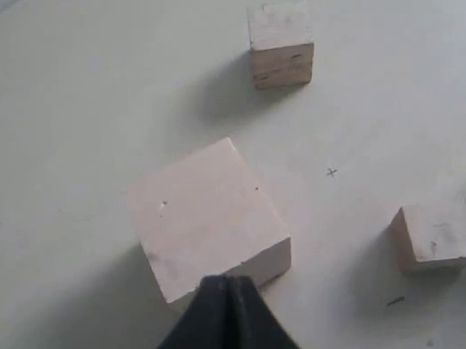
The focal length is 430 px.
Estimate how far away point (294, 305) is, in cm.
31.2
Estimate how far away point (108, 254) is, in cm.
34.8
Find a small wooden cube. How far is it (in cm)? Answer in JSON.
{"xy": [279, 44], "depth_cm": 35.2}
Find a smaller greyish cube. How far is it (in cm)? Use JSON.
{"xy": [435, 233], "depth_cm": 28.1}
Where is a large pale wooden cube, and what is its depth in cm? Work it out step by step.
Location: (208, 218)
Edge pixels: (146, 257), (270, 200)
Apparent size = √((270 − 146)² + (257 − 200)²) = 136 px
Physical size ≈ 8.1 cm
Distance = focal length × physical size / apparent size = 430 × 8.1 / 136 = 25.6 cm
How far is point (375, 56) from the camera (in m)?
0.392
